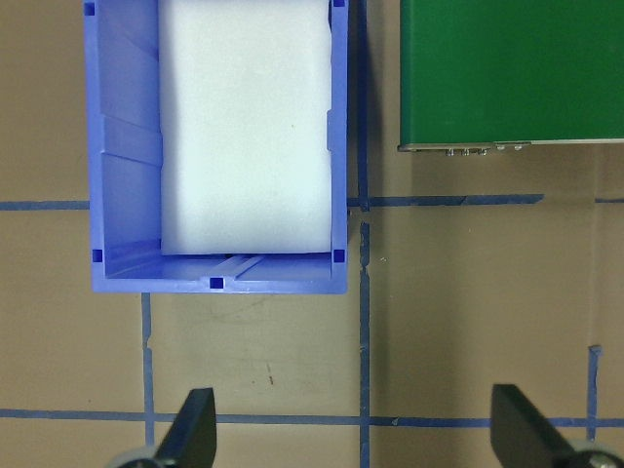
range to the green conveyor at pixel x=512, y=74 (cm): 38.1
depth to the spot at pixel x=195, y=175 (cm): 44.2
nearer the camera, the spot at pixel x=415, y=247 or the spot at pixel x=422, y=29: spot at pixel x=422, y=29
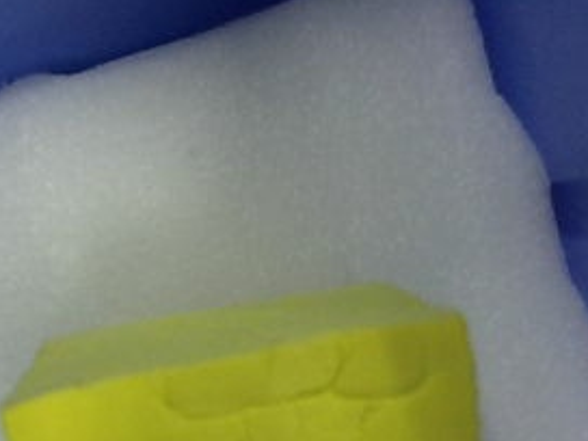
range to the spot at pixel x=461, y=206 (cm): 19.6
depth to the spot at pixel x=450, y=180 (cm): 19.6
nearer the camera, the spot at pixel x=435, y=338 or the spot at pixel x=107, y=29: spot at pixel x=435, y=338
